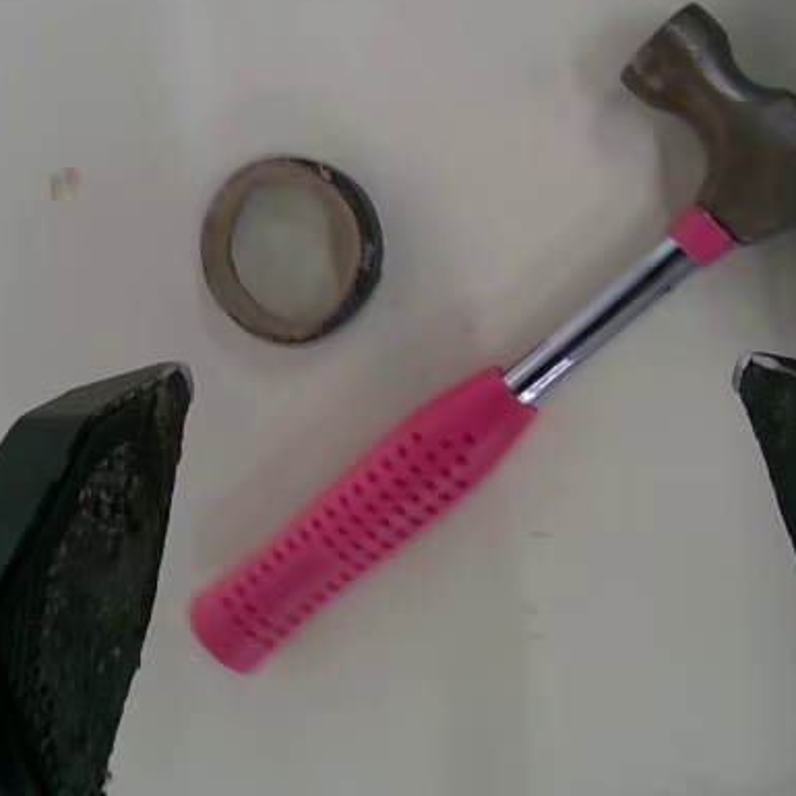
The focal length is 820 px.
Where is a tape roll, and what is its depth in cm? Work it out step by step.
Pixel: (350, 211)
Edge pixels: (291, 156), (291, 344)
Span in the image = 344 - 156 = 188 px
True span ≈ 4.2 cm
Depth = focal length * true span / span in the image = 820 * 4.2 / 188 = 18.3 cm
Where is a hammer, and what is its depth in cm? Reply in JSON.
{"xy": [776, 170], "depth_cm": 14.9}
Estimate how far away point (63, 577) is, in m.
0.07
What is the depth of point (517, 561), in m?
0.18
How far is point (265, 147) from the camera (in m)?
0.19
